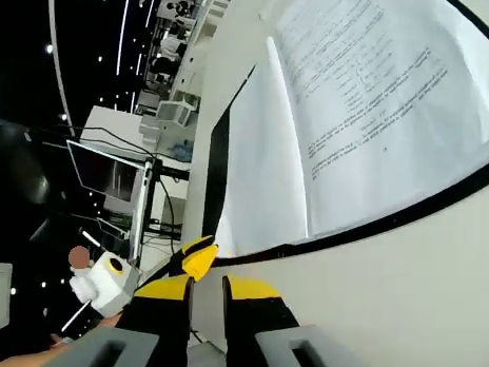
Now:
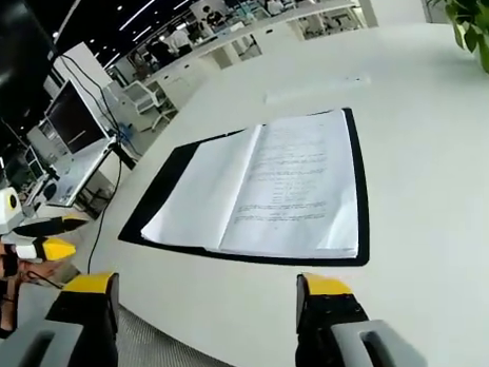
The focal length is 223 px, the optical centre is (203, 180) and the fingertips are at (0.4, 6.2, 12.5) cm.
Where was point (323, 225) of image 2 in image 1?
[461, 86]
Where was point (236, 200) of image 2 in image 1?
[299, 143]
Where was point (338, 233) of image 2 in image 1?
out of view
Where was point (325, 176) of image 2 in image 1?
[390, 18]
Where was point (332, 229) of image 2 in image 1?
[478, 85]
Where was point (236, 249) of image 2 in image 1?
[338, 223]
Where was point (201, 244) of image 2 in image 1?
[283, 239]
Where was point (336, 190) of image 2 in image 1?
[423, 19]
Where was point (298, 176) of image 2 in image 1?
[359, 46]
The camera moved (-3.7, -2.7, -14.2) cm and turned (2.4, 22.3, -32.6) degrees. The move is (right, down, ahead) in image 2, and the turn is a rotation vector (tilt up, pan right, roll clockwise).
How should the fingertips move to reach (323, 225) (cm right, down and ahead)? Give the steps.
Match in image 1: (461, 86)
Lens distortion: too large to triangulate
Depth ≈ 23.3 cm
Right of the camera ≈ 14.3 cm
Down from the camera ≈ 5.3 cm
From the fingertips = (right, down, depth) − fingertips = (14.3, 5.3, 23.3) − (0.4, 6.2, 12.5) = (13.9, -0.9, 10.8) cm
If I closed now, would that point be between the fingertips? no
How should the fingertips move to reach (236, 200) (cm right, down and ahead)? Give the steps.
Match in image 1: (299, 143)
Lens distortion: too large to triangulate
Depth ≈ 35.1 cm
Right of the camera = (x − centre x) × depth ÷ focal length = (236 − 203) × 35.1 ÷ 223 = 5.2 cm
Down from the camera = (y − centre y) × depth ÷ focal length = (200 − 180) × 35.1 ÷ 223 = 3.1 cm
From the fingertips = (right, down, depth) − fingertips = (5.2, 3.1, 35.1) − (0.4, 6.2, 12.5) = (4.8, -3.1, 22.6) cm
If I closed now, would that point be between the fingertips? no
